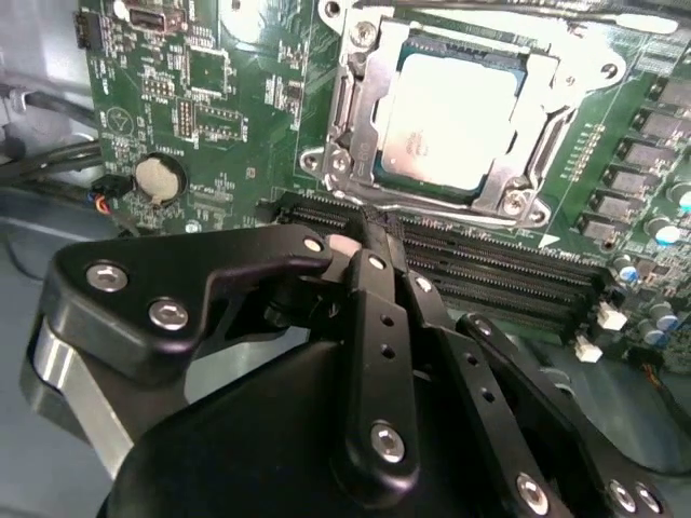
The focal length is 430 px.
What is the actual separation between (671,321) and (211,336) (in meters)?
0.187

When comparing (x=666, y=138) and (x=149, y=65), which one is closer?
(x=666, y=138)

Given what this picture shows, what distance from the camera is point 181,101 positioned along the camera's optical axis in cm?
17.2

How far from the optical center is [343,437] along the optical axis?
6.2 cm

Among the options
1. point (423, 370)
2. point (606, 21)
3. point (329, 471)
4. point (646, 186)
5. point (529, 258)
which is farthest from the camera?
point (529, 258)

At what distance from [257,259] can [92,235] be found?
16.3 centimetres

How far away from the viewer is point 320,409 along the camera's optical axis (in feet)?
0.234

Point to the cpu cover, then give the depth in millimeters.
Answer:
(362, 97), 152 millimeters

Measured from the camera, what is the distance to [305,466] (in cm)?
6.1

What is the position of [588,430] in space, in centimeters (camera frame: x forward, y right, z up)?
(9.2, 5.3, -3.8)

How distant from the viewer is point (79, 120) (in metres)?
0.201

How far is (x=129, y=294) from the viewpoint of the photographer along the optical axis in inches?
2.73

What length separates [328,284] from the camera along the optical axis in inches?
4.29

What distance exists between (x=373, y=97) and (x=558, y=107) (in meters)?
0.063

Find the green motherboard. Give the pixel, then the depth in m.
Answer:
(206, 97), 0.170 m

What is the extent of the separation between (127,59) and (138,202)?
0.212ft

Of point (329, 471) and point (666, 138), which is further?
point (666, 138)

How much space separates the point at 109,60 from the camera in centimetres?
16.8

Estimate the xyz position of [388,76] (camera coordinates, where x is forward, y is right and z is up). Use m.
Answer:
(0.147, 0.015, 0.062)
